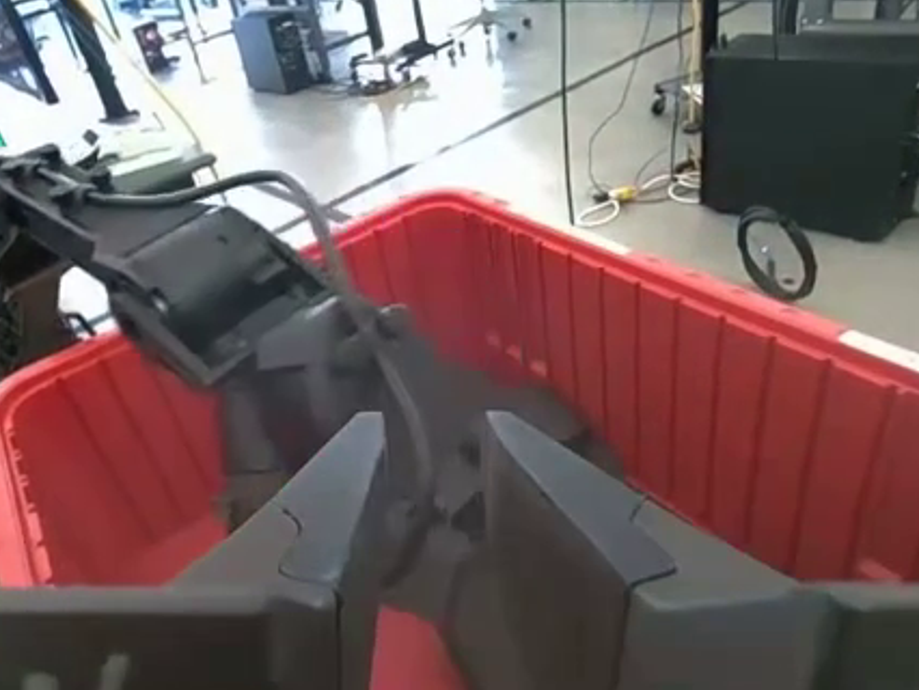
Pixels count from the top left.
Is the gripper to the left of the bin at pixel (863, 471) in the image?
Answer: yep
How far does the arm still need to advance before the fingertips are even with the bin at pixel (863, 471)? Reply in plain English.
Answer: Ignoring sideways offset, the bin at pixel (863, 471) is ahead of the fingertips along the gripper's axis by 0.224 m.
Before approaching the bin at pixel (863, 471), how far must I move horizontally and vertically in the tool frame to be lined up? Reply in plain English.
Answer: To line the gripper up with the bin at pixel (863, 471) in its own frame, it should move 0.253 m to the right and 0.154 m down.
